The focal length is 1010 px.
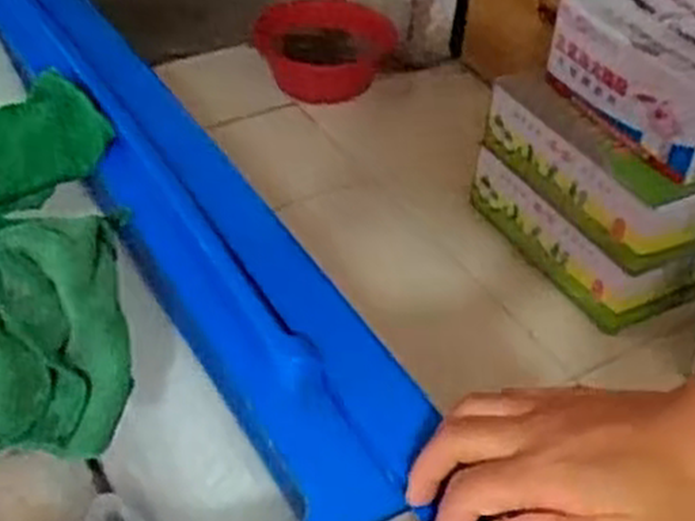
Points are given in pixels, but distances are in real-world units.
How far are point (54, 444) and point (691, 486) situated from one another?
0.964 ft

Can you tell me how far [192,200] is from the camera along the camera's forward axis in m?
0.622

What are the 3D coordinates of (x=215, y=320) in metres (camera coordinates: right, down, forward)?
(-0.073, 0.033, 0.555)

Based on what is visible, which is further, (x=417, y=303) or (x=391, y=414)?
(x=417, y=303)

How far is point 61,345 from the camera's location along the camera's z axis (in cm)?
50.7

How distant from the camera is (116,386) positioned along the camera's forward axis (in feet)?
1.688

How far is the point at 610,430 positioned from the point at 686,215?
3.738 ft

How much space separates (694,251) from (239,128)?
3.281 feet

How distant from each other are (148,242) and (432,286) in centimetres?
116.6

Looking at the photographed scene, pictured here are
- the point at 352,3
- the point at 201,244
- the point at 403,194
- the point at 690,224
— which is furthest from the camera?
the point at 352,3

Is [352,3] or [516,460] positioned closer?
[516,460]

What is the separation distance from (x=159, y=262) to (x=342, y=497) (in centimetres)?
19.0

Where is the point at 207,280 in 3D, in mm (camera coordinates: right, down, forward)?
(-80, 11, 575)

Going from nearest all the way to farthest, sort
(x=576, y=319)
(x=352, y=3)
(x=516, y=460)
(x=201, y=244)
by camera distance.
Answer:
(x=516, y=460) → (x=201, y=244) → (x=576, y=319) → (x=352, y=3)

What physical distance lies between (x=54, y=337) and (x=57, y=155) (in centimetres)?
16.8

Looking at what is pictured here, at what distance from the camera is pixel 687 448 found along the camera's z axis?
0.411 metres

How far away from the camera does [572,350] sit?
159.8 centimetres

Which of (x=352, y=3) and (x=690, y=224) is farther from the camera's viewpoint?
(x=352, y=3)

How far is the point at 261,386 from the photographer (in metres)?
0.527

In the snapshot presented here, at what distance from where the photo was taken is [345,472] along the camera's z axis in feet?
1.644

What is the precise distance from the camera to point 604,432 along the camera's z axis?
42.8 cm

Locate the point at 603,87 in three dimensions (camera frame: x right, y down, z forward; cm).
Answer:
(38.8, -26.3, 155.1)

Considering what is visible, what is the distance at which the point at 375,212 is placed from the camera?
1.846m
